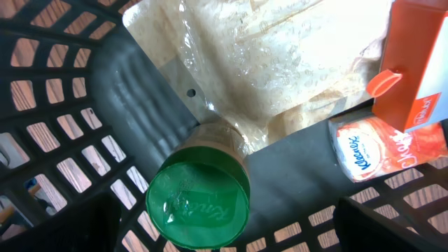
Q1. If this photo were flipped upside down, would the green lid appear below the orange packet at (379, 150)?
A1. No

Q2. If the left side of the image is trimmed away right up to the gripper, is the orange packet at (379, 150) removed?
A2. No

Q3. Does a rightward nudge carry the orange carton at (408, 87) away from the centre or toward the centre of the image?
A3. Away from the centre

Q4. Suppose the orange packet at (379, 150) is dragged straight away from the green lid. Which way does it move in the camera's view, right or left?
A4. Right

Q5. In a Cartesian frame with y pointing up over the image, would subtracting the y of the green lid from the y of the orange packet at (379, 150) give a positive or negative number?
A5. Positive

